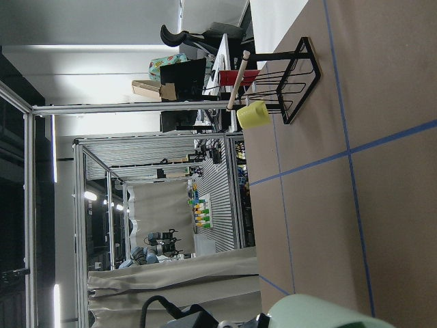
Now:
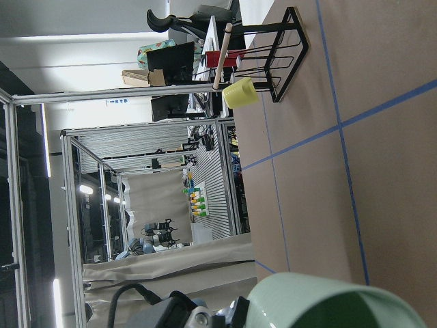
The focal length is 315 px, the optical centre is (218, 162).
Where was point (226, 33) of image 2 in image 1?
[243, 60]
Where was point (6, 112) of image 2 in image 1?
[26, 121]
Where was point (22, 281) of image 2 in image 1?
[32, 287]
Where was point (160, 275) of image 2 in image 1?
[164, 285]
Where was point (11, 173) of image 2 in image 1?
[28, 180]
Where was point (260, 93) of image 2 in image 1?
[271, 115]
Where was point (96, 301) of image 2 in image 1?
[100, 308]
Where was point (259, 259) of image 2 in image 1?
[264, 274]
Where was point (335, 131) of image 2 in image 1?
[344, 156]
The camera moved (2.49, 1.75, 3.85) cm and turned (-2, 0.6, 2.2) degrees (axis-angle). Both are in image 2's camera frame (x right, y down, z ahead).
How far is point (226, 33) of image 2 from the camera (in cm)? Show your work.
Same point in image 1: (243, 60)
Lens distortion: small
Corrected for the turn = (243, 60) rotated by (2, -0.6, -2.2) degrees = (236, 47)
Parallax in y = 47 - 33 = 14 px
Pixels from centre = 47 - 162 = -115 px
Depth = (focal length × move down - pixels from centre × move ahead) / parallax = (315 × 1.75 - (-115) × 3.85) / 14 = (551.25 - (-442.75)) / 14 = 994 / 14 = 71.0 cm
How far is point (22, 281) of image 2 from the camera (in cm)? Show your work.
Same point in image 1: (32, 287)
Lens distortion: small
Corrected for the turn = (32, 287) rotated by (2, -0.6, -2.2) degrees = (35, 282)
Parallax in x = 35 - 22 = 13 px
Pixels from centre = 35 - 218 = -183 px
Depth = (focal length × move right - pixels from centre × move ahead) / parallax = (315 × 2.49 - (-183) × 3.85) / 13 = (784.35 - (-704.55)) / 13 = 1488.9 / 13 = 114.5 cm
